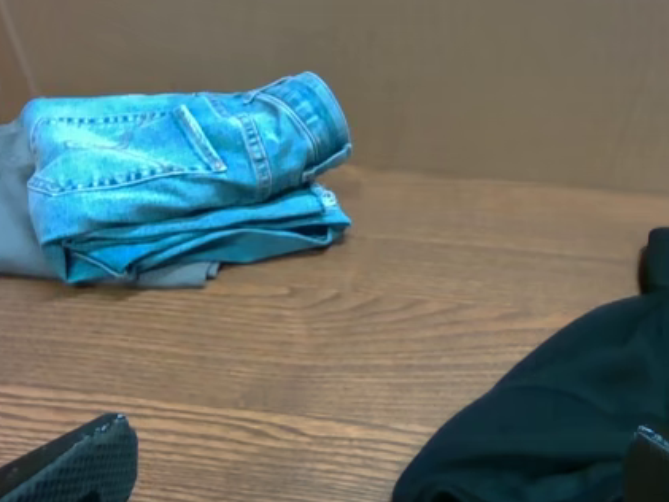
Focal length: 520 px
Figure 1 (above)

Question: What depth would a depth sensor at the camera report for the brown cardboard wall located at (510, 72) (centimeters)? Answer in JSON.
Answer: {"result_cm": 52.4}

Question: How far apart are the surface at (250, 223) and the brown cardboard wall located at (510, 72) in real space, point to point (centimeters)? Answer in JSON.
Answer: {"result_cm": 31.8}

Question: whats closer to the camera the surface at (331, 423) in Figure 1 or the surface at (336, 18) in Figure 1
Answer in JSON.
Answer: {"result": "surface at (331, 423) in Figure 1"}

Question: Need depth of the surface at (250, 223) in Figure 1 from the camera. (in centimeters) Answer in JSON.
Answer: {"result_cm": 41.2}

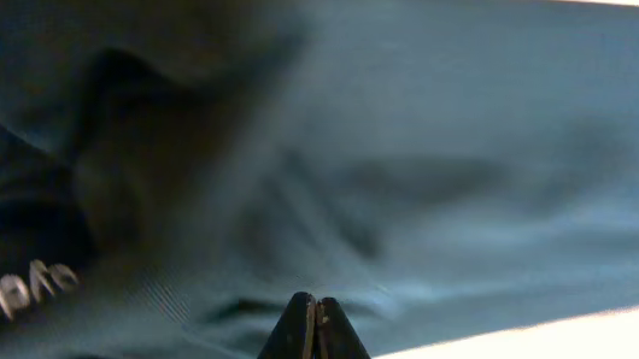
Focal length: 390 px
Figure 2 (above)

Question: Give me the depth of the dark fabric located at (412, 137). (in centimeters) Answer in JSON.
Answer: {"result_cm": 16.4}

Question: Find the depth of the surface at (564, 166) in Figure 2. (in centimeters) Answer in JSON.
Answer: {"result_cm": 18.8}

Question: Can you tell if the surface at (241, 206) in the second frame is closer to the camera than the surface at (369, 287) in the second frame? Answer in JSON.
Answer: {"result": true}

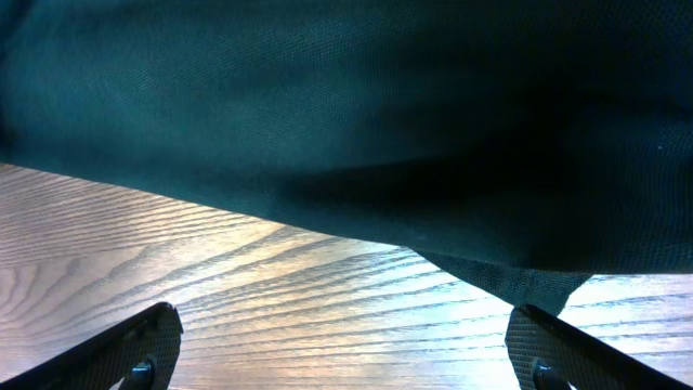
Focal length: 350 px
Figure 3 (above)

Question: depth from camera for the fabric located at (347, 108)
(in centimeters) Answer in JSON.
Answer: {"result_cm": 12.8}

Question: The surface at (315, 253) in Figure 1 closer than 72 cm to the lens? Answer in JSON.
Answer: {"result": true}

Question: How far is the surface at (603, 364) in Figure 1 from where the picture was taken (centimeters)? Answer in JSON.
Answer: {"result_cm": 30.2}

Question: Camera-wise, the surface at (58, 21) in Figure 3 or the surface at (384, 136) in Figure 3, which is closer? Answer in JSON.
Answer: {"result": "surface at (384, 136) in Figure 3"}

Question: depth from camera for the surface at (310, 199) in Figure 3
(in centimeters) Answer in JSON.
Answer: {"result_cm": 14.4}

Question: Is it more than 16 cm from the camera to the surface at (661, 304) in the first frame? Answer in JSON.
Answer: {"result": true}

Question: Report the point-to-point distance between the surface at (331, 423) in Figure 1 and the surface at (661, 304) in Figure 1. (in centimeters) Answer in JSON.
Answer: {"result_cm": 24.9}

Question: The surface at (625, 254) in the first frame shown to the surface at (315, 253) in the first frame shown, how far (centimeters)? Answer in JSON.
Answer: {"result_cm": 28.5}

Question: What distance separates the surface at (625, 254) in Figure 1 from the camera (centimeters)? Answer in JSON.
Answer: {"result_cm": 45.4}

